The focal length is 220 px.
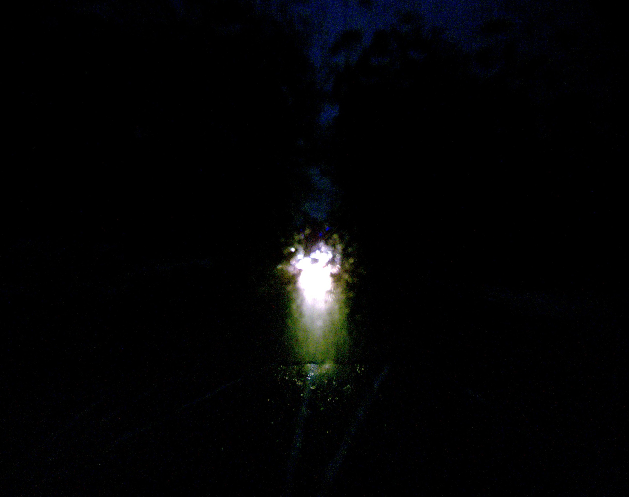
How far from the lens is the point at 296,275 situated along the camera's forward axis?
15007 mm

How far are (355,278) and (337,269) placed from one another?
5.98 m

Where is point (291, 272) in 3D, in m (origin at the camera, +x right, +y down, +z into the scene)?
(-1.75, 1.58, 15.92)

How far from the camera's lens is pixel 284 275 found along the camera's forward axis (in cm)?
1387

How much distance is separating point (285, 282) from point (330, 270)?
6410mm

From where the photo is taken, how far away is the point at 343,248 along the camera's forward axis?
235 feet

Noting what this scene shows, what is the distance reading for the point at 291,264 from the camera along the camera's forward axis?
1004 inches

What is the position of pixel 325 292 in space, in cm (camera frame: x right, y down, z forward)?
(38, 167, 881)

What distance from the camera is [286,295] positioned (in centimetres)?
841

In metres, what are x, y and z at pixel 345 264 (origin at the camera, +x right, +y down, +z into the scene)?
(3.18, 1.41, 23.63)

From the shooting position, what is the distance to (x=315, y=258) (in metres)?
19.2

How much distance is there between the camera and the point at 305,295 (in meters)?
8.05

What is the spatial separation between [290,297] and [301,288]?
177cm

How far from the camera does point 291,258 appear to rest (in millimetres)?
27301

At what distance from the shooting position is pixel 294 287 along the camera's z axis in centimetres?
1017

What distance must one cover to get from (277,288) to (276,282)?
3.60 ft

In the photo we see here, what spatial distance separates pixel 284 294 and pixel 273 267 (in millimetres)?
5227
